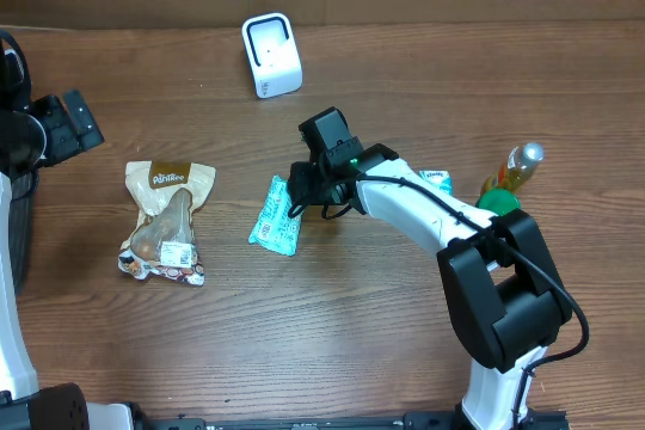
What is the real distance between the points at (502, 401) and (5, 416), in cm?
48.5
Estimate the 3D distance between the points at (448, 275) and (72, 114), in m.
0.44
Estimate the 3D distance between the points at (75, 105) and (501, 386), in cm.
55.2
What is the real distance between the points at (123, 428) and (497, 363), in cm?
43.3
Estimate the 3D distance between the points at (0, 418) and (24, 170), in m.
0.30
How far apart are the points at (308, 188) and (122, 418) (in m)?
0.41
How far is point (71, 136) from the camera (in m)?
0.60
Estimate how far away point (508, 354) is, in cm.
49.0
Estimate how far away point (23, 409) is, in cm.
37.8
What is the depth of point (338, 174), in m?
0.68
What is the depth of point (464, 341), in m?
0.53
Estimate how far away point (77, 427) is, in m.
0.46
